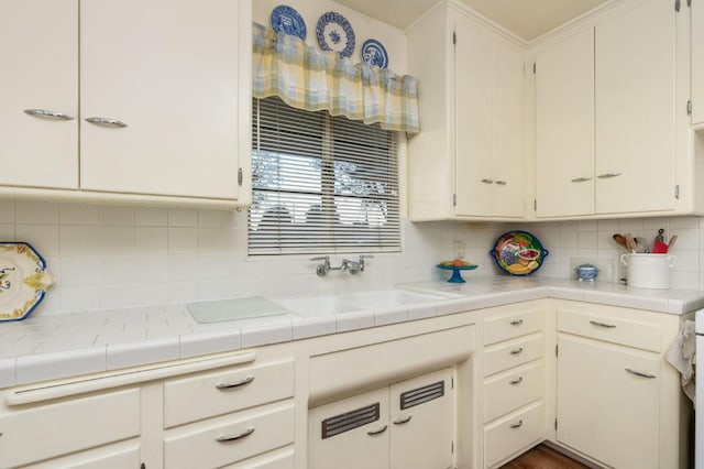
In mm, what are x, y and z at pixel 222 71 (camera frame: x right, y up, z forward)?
(-479, 605, 1283)

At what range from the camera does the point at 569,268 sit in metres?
2.43

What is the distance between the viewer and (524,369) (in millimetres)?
1863

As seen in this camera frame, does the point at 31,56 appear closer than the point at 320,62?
Yes

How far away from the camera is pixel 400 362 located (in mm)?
1403

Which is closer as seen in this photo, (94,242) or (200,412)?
(200,412)

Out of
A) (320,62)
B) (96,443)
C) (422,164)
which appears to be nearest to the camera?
(96,443)

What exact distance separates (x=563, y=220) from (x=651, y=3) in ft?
4.11

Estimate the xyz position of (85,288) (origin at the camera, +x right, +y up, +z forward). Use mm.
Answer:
(-1043, -213, 1354)

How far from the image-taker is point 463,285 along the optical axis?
2064 mm

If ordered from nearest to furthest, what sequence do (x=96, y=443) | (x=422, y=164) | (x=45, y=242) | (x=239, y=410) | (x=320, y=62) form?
(x=96, y=443) < (x=239, y=410) < (x=45, y=242) < (x=320, y=62) < (x=422, y=164)

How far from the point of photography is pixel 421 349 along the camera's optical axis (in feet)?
4.81

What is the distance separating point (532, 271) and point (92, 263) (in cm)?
262

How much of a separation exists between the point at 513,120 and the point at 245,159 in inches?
70.2

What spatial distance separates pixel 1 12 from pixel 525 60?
2.61 m

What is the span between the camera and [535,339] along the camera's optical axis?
192 cm

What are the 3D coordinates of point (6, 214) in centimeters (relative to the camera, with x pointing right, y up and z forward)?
(-124, 7, 124)

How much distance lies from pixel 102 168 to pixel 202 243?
55 cm

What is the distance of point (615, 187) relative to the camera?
1933 millimetres

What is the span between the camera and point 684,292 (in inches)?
70.1

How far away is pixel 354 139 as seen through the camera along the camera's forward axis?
6.72 ft

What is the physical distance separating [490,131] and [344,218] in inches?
41.4
